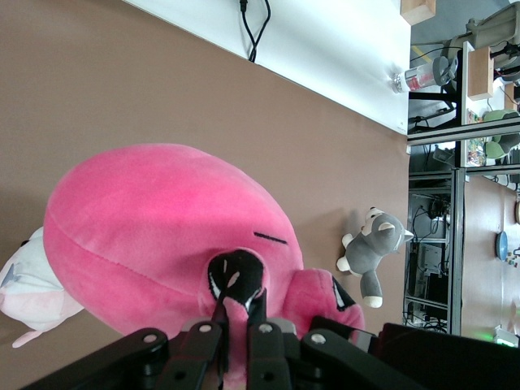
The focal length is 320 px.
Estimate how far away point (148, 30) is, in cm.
56.0
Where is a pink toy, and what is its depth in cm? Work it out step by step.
Location: (158, 227)
Edges: (115, 329), (275, 202)
Size in the image = sqrt((275 - 115)^2 + (329 - 202)^2) = 204 px
Physical size ≈ 11.3 cm
Depth = focal length * physical size / size in the image = 320 * 11.3 / 204 = 17.7 cm
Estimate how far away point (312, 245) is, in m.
0.840
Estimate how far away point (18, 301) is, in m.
0.318
